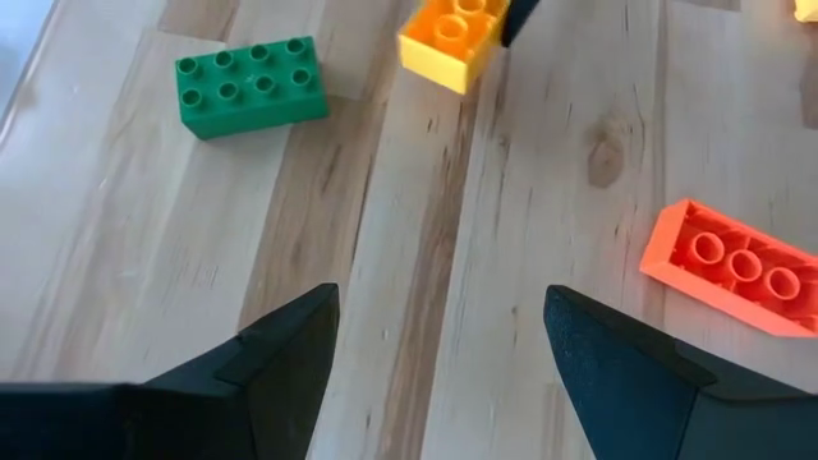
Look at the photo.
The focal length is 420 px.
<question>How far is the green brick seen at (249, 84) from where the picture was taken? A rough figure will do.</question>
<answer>About 7 inches from the camera.</answer>
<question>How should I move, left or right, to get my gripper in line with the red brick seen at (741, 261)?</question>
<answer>Right for the red brick seen at (741, 261).</answer>
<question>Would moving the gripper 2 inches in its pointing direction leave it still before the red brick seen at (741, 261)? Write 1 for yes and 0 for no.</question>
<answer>1</answer>
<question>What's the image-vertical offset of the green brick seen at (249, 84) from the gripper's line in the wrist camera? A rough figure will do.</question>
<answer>Jog 2 inches up.</answer>
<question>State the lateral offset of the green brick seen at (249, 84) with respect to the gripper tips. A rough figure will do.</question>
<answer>Around 3 inches to the left.</answer>
